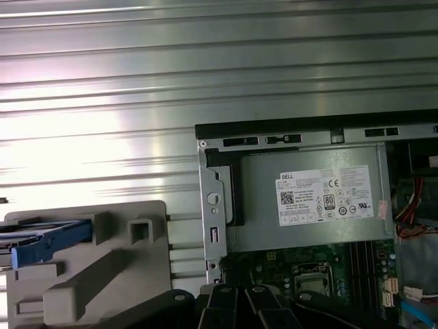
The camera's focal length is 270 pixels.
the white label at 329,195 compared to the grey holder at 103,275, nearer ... the white label
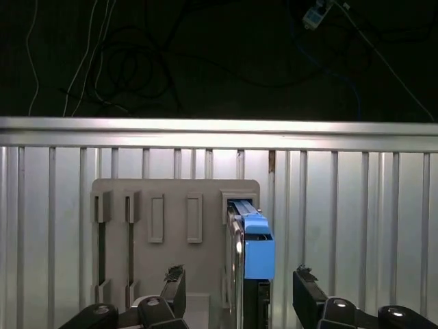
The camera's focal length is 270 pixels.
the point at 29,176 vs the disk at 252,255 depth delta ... 15.6 cm
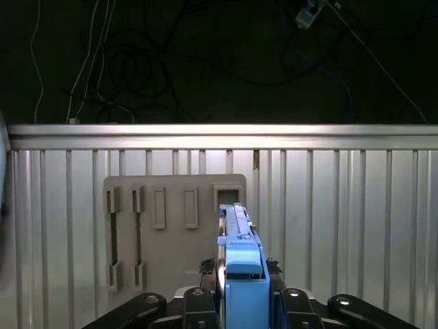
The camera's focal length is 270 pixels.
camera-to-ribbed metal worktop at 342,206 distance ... 40.3 cm
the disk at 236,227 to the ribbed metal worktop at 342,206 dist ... 27.7 cm
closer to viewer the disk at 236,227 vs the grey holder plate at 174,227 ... the disk
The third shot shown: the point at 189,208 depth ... 38.6 cm
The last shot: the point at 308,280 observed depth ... 40.5 cm
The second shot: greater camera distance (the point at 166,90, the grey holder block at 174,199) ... the point at 166,90
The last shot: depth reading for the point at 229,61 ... 120.8 cm
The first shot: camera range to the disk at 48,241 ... 24.0 cm
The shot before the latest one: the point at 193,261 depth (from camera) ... 33.1 cm
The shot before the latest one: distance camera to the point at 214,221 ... 33.1 cm
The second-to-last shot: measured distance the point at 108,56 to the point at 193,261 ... 112.1 cm
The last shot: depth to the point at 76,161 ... 39.9 cm
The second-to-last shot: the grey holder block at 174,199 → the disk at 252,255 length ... 16.8 cm
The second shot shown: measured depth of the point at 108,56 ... 116.7 cm
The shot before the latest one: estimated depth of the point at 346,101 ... 116.8 cm
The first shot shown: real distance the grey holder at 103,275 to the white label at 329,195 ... 25.2 cm
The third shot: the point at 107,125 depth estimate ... 39.8 cm
